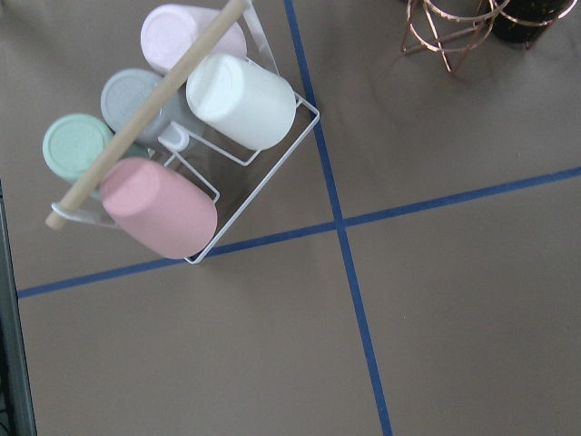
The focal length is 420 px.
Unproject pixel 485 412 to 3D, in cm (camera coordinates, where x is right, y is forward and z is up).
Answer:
(20.4, 44.3, -20.2)

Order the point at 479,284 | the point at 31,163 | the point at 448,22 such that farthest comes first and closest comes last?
1. the point at 31,163
2. the point at 448,22
3. the point at 479,284

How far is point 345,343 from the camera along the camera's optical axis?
464 millimetres

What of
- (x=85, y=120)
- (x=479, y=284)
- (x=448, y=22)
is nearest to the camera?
(x=85, y=120)

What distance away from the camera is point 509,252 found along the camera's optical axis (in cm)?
45.5

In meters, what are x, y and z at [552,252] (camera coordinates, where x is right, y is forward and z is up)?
(0.279, 0.450, -0.035)

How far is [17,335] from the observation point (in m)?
0.505

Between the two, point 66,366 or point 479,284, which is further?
point 66,366

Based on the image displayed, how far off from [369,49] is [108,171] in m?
0.326

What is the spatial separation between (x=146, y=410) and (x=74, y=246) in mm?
210

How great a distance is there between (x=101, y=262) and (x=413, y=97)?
412 mm

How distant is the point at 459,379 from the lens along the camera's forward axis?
448 mm

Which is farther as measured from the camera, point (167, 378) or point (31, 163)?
point (31, 163)

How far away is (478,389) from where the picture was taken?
446 millimetres

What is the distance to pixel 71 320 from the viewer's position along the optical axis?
0.500 meters

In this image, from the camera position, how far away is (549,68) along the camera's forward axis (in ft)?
1.538

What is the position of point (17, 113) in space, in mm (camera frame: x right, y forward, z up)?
(-346, 533, 135)

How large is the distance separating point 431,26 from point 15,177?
1.752 feet

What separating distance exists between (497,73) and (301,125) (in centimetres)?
22.7

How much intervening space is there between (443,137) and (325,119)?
134 mm

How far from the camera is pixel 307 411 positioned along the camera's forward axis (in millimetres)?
462

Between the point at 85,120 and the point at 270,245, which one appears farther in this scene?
the point at 270,245

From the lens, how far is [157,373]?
483 millimetres
